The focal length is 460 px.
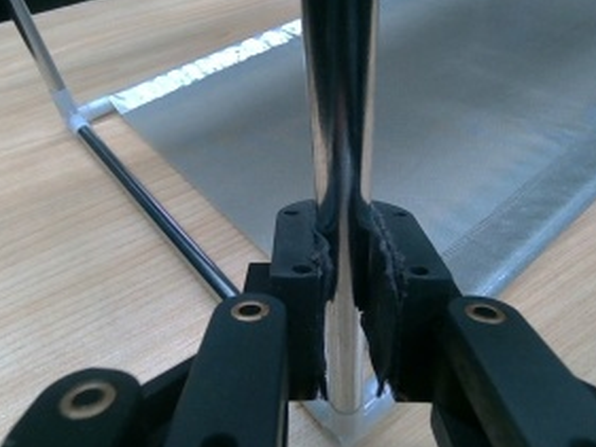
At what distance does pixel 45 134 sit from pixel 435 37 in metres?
0.297

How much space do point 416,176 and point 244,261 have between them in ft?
0.340

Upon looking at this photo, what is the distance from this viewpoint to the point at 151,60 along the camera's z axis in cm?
37.1

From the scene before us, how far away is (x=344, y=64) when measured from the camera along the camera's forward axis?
70mm

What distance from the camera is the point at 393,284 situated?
0.261ft

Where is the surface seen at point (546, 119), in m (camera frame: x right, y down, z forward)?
(0.150, -0.063, 0.275)

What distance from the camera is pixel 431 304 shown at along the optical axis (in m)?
0.077

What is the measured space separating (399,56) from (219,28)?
16.5 cm

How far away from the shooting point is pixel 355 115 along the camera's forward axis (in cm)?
7.6

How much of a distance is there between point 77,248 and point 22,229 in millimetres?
39

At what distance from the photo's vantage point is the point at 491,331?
6.8cm

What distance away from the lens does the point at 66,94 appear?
30.7 cm

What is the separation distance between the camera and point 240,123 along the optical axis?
0.295 metres

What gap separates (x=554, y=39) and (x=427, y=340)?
1.168ft

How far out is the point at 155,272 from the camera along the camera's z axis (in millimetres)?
214

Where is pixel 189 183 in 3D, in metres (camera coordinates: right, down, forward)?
(-0.060, -0.023, 0.257)

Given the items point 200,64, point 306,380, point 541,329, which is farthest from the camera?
point 200,64

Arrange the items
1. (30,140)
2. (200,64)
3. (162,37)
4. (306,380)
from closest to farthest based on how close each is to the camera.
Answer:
(306,380) → (30,140) → (200,64) → (162,37)

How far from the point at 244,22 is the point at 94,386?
0.406 m

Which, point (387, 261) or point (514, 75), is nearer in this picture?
point (387, 261)

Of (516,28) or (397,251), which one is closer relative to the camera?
(397,251)

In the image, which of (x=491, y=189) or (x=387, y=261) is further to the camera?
(x=491, y=189)

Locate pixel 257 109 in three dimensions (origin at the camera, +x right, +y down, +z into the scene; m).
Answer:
(-0.027, -0.076, 0.306)
